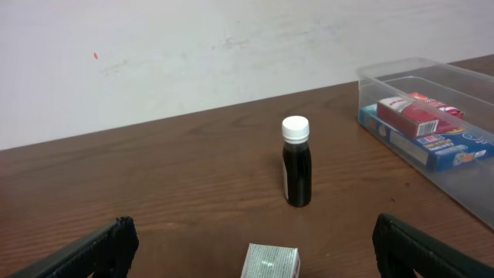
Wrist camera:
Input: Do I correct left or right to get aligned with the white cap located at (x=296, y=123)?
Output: right
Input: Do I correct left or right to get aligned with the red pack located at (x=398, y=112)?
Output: right
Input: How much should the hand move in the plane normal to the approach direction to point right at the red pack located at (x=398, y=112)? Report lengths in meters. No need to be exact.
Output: 0.22 right and 0.05 down
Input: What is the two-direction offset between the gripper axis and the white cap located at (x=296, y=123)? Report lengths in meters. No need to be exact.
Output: 0.05 right and 0.03 down
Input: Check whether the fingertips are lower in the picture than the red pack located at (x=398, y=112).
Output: yes
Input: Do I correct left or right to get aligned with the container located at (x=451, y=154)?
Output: right
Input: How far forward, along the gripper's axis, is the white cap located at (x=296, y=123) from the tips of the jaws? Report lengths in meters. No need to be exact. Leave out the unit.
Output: 0.19
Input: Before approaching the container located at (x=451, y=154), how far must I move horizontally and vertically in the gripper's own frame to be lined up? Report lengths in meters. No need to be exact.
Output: 0.23 right and 0.07 down
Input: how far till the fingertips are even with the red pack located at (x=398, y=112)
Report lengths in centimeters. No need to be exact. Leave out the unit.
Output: 27
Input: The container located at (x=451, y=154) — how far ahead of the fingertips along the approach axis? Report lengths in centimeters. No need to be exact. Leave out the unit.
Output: 18
